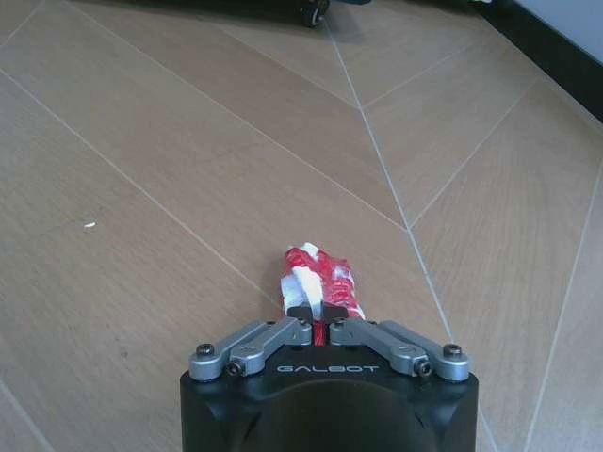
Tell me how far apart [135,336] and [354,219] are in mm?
202

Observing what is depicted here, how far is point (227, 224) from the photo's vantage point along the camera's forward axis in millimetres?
300

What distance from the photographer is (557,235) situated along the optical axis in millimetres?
387

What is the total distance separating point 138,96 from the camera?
1.262 ft

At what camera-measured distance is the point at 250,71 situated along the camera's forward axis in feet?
1.535

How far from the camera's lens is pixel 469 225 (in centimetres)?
36.6

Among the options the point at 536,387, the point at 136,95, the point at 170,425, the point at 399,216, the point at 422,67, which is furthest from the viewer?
the point at 422,67

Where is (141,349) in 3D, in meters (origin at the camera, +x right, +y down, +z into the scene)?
(-0.094, 0.073, 0.223)

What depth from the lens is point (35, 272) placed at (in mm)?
240

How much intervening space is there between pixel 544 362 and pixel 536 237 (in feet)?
0.480

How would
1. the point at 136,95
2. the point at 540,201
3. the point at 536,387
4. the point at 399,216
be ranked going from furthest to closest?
the point at 540,201 → the point at 136,95 → the point at 399,216 → the point at 536,387

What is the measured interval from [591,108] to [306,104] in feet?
1.753

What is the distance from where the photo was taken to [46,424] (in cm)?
19.0

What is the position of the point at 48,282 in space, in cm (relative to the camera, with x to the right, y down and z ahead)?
(-16.1, 3.4, 23.7)

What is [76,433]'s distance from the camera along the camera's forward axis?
0.623ft

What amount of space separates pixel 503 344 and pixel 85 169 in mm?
365

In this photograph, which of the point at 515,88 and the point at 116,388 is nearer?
the point at 116,388

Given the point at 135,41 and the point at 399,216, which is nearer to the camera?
the point at 399,216

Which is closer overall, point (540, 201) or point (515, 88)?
point (540, 201)

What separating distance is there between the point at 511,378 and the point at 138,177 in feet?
1.087

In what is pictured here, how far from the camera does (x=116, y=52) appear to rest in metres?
0.431

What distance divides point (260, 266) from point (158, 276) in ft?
0.240

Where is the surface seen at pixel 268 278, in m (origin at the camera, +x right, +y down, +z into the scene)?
(-0.020, 0.036, 0.275)
